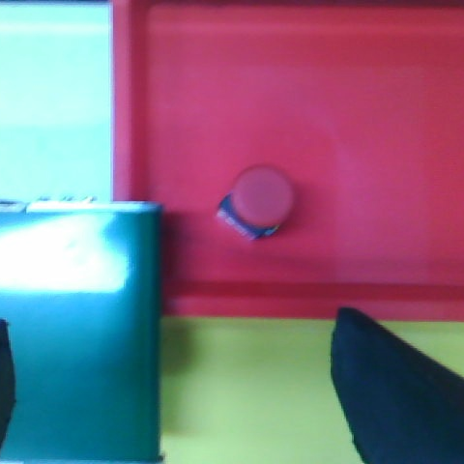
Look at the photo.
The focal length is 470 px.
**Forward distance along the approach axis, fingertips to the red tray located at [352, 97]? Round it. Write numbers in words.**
Eleven inches

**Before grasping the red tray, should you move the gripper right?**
Yes

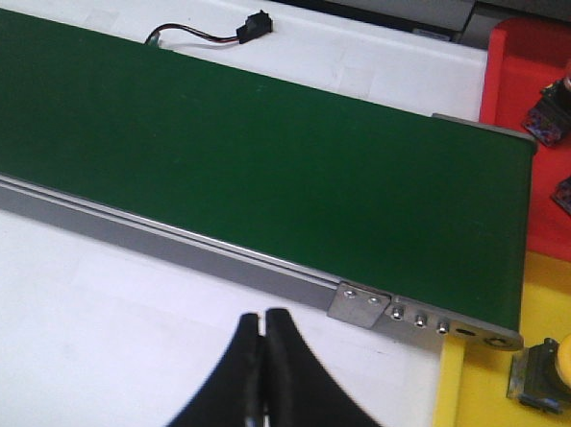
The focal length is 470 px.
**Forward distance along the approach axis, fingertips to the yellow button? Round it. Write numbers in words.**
Five inches

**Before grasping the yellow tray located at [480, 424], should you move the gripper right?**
Yes

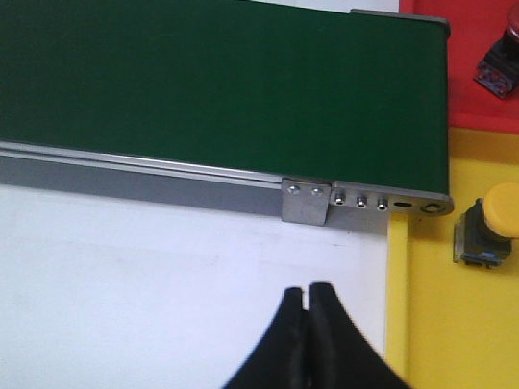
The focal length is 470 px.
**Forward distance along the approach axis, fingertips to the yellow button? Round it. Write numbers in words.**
Seven inches

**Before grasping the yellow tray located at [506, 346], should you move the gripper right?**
Yes

